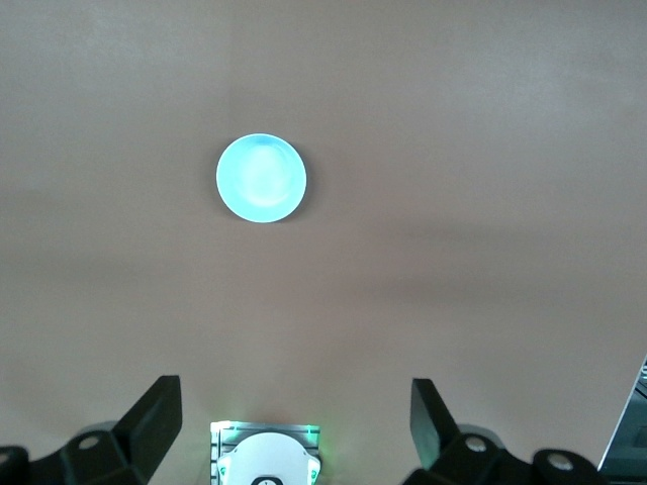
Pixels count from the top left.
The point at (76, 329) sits sixty-two centimetres from the camera.
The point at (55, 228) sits fifty-seven centimetres from the camera.
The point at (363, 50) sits fifty-two centimetres from the camera.
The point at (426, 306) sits sixty-five centimetres from the camera.
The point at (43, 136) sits fifty-three centimetres from the camera.
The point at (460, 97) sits fifty-five centimetres from the camera.
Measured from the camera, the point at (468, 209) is sixty centimetres away.
